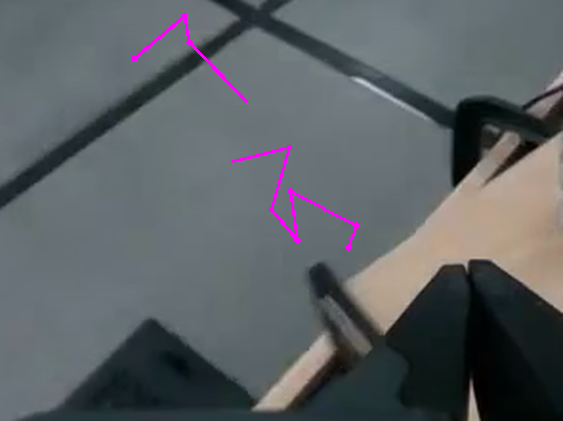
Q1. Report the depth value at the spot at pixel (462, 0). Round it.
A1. 2.0 m

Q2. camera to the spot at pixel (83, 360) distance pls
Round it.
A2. 1.5 m

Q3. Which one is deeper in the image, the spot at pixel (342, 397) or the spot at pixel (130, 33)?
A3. the spot at pixel (130, 33)

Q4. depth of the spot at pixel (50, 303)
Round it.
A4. 1.7 m

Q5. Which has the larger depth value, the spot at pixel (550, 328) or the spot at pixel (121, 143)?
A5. the spot at pixel (121, 143)

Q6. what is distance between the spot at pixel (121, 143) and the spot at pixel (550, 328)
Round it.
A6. 1.9 m

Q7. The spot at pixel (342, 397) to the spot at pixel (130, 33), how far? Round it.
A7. 2.3 m

